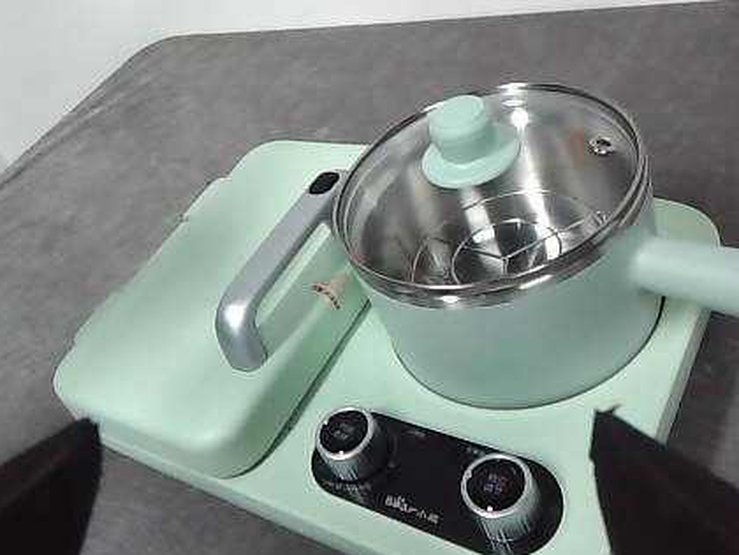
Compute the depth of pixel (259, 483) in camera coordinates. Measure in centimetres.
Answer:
42.8
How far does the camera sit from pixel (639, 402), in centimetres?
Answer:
38.7
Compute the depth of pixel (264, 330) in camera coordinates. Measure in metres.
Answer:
0.445
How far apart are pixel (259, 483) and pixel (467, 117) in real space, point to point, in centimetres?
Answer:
22.1
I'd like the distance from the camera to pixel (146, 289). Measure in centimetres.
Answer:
53.4
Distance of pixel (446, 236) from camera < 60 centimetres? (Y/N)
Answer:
Y
